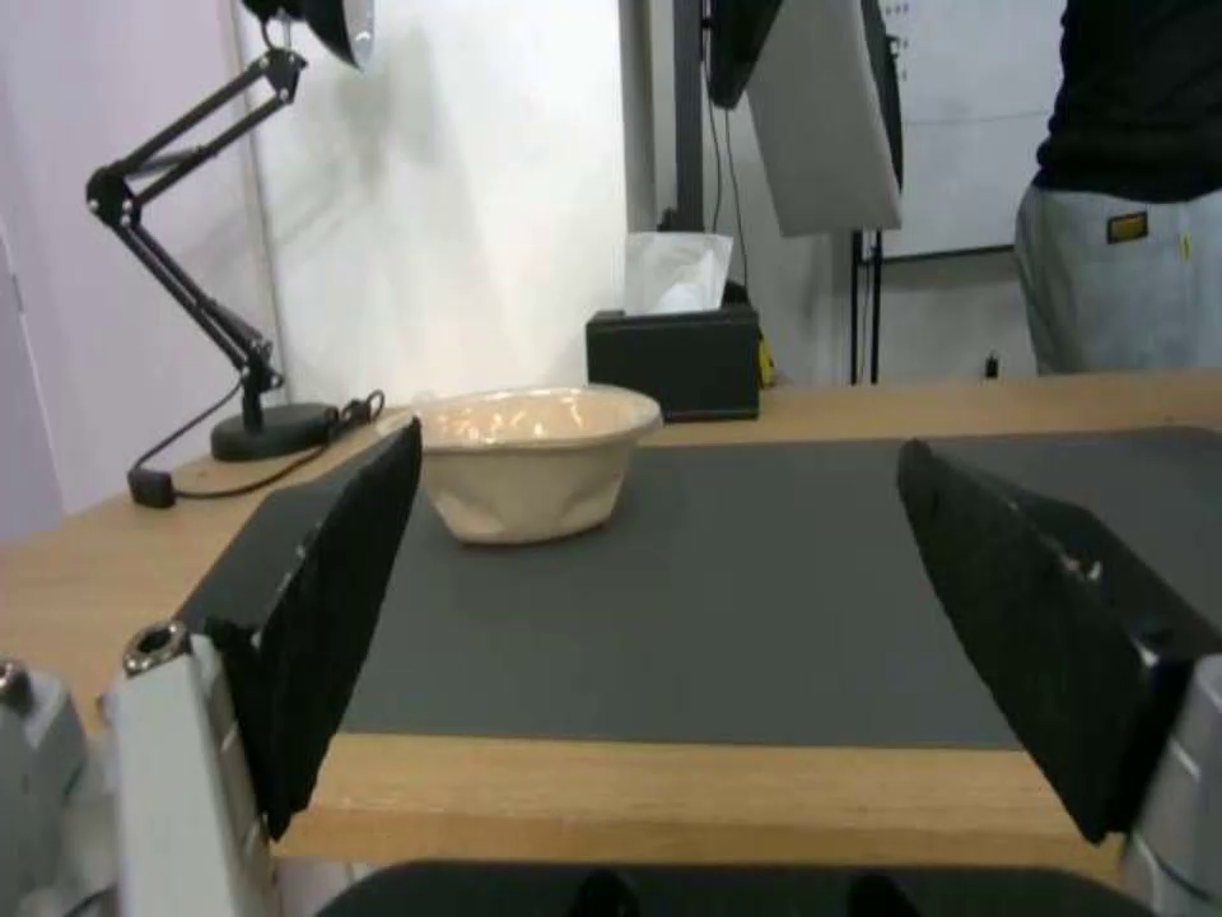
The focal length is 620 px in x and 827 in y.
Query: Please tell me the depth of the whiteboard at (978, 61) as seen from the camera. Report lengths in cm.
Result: 244.9 cm.
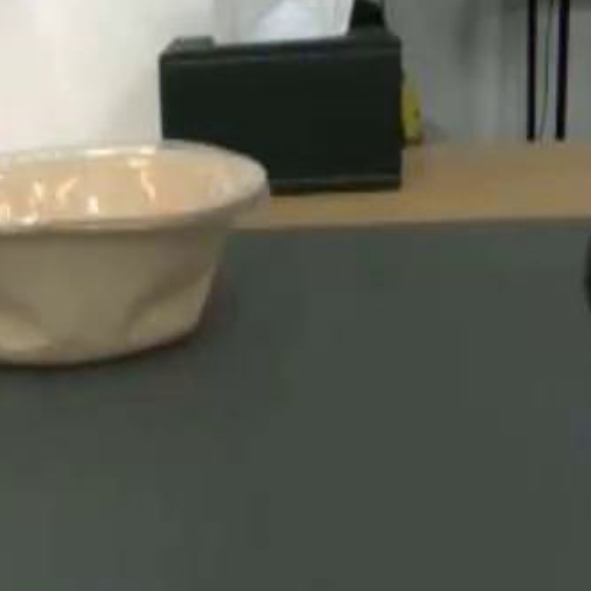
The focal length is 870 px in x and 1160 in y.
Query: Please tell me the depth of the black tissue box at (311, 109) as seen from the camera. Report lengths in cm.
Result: 71.0 cm.
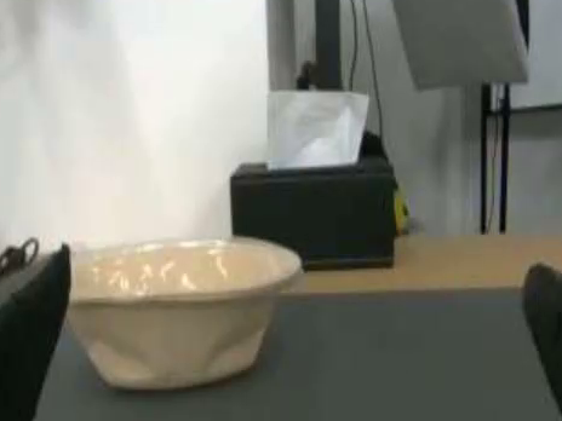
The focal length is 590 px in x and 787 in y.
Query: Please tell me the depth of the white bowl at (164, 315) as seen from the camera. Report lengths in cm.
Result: 42.5 cm.
